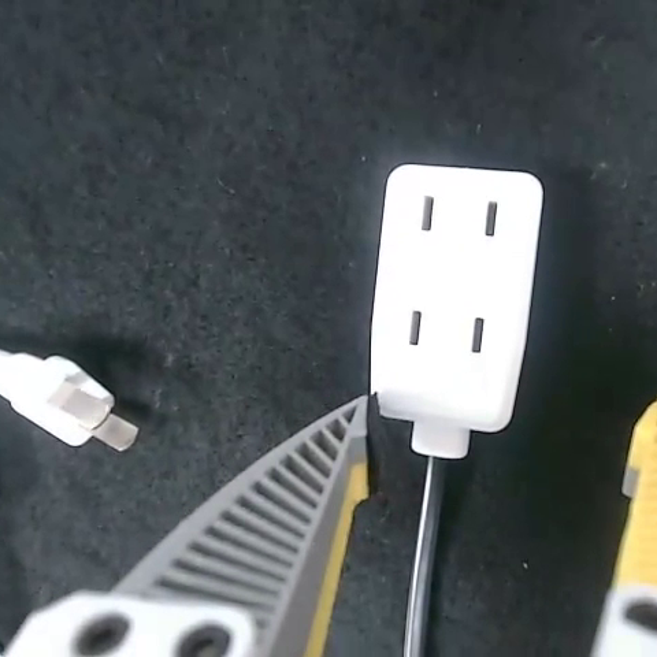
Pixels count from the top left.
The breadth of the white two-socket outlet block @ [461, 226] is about 3.0 centimeters.
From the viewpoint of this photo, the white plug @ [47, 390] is 14.2 centimeters away.
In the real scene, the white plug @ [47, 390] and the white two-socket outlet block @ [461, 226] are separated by 10.1 centimeters, point to point.
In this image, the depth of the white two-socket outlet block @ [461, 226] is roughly 11.8 centimeters.
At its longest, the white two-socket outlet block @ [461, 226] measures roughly 5.6 centimeters.
